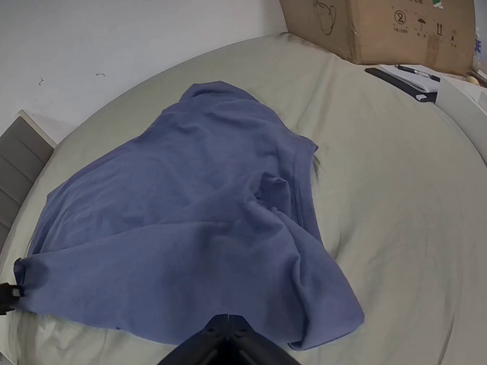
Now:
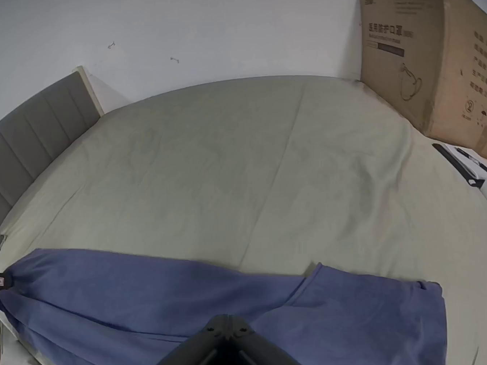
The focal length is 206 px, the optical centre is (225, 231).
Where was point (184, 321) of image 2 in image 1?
[95, 325]
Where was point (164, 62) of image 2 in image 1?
[93, 79]
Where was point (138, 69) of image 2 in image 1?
[72, 94]
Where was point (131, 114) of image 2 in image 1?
[75, 140]
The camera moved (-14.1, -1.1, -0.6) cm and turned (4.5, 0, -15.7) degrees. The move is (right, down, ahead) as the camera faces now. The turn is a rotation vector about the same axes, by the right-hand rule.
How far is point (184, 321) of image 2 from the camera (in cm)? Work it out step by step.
Match in image 1: (95, 325)
Lens distortion: too large to triangulate
Estimated depth ~ 19.8 cm
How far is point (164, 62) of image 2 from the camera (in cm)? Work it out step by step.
Match in image 1: (93, 79)
Lens distortion: too large to triangulate
Estimated depth ~ 80.8 cm
